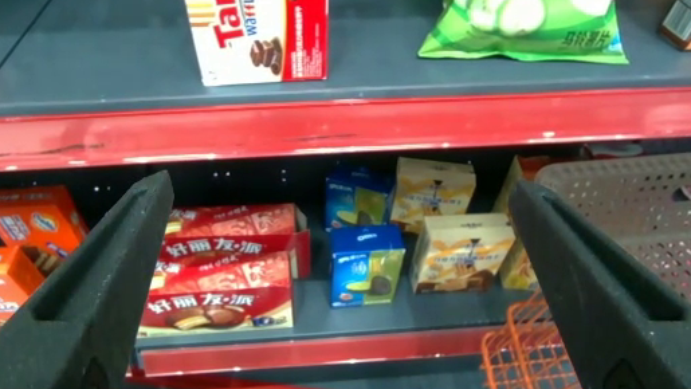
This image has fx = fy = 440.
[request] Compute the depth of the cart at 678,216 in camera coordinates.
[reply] ~435 millimetres.
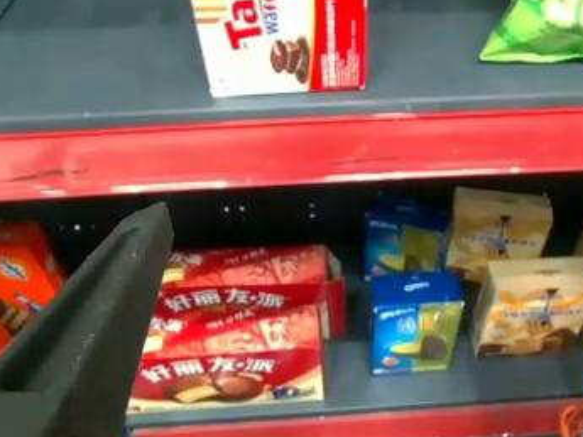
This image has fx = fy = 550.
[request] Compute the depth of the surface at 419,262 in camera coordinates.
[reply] ~655 millimetres.
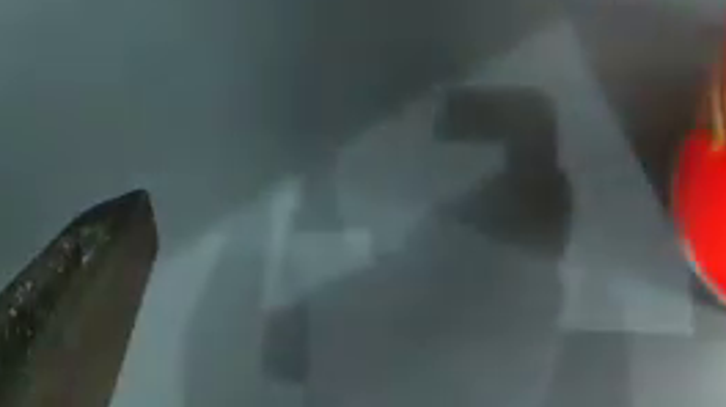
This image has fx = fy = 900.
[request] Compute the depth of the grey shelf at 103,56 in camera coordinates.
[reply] ~244 millimetres.
